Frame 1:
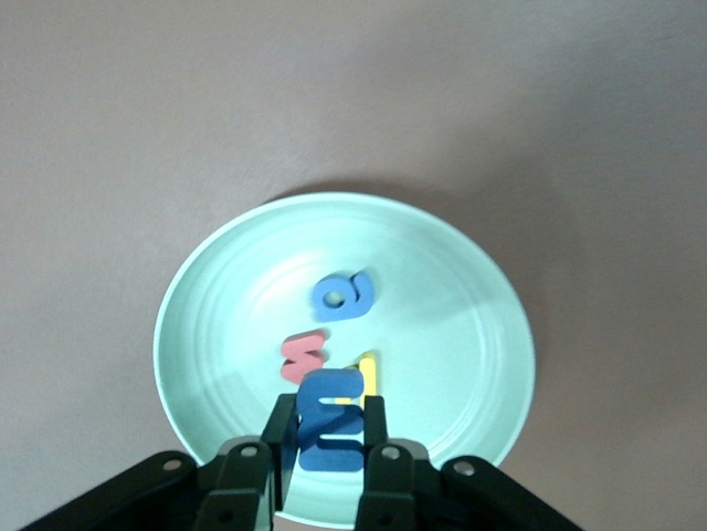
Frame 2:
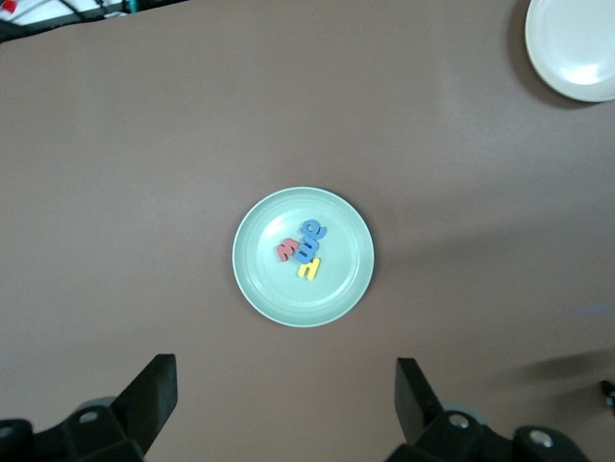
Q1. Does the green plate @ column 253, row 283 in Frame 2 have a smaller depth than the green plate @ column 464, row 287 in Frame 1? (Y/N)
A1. N.

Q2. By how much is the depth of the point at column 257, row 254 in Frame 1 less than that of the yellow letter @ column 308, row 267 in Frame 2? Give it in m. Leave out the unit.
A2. 0.320

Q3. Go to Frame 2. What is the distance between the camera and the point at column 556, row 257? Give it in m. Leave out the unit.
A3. 0.549

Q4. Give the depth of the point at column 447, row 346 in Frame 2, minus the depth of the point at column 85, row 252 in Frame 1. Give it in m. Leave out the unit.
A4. 0.320

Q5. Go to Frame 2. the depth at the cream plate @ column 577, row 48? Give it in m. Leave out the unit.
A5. 0.517

